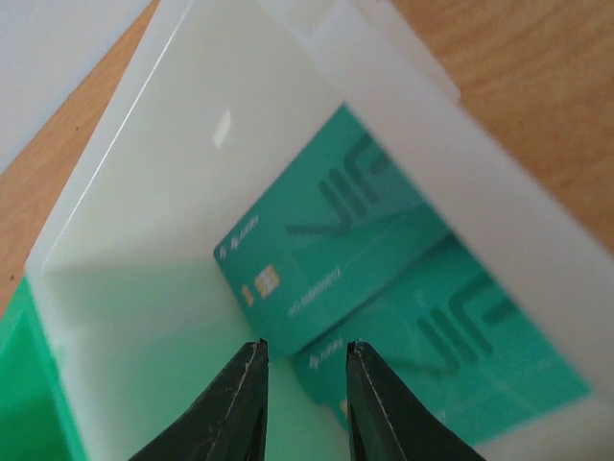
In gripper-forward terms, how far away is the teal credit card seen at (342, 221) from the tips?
4.3 centimetres
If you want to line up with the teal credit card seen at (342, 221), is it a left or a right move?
Right
